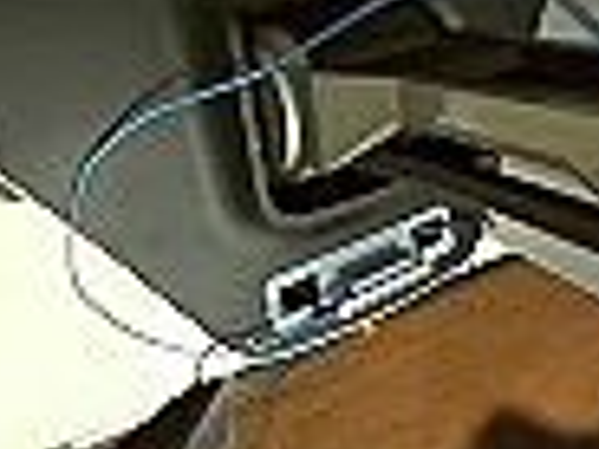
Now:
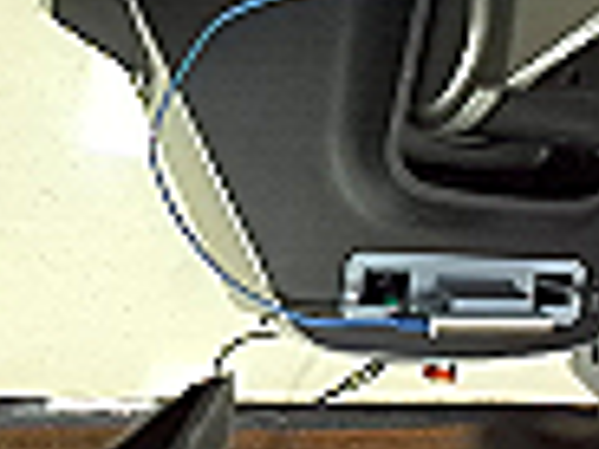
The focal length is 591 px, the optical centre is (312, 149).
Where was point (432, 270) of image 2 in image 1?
[332, 264]
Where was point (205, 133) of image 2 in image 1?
[113, 252]
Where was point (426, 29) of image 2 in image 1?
[254, 108]
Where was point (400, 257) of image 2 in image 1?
[302, 268]
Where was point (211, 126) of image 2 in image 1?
[116, 246]
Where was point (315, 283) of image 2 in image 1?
[244, 316]
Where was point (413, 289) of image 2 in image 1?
[321, 286]
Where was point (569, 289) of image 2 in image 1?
[441, 227]
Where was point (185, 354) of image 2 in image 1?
[171, 362]
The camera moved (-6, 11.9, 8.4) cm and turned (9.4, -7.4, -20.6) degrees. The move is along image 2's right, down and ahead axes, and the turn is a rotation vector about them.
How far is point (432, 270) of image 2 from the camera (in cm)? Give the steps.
Match in image 1: (332, 264)
Lens distortion: small
With the camera's turn undone = (332, 264) rotated by (-9.4, 7.4, 20.6) degrees = (348, 382)
Parallax in y = 382 - 270 = 112 px
Pixels from centre = 382 - 149 = 233 px
Depth = (focal length · move down - pixels from centre · move ahead) / parallax = (591 · 11.9 - 233 · 8.4) / 112 = (7032.9 - 1957.2) / 112 = 5075.7 / 112 = 45.3 cm
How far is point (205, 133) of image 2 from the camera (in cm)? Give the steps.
Match in image 1: (113, 252)
Lens distortion: small
With the camera's turn undone = (113, 252) rotated by (-9.4, 7.4, 20.6) degrees = (148, 283)
Parallax in y = 283 - 133 = 150 px
Pixels from centre = 283 - 149 = 134 px
Depth = (focal length · move down - pixels from centre · move ahead) / parallax = (591 · 11.9 - 134 · 8.4) / 150 = (7032.9 - 1125.6) / 150 = 5907.3 / 150 = 39.4 cm
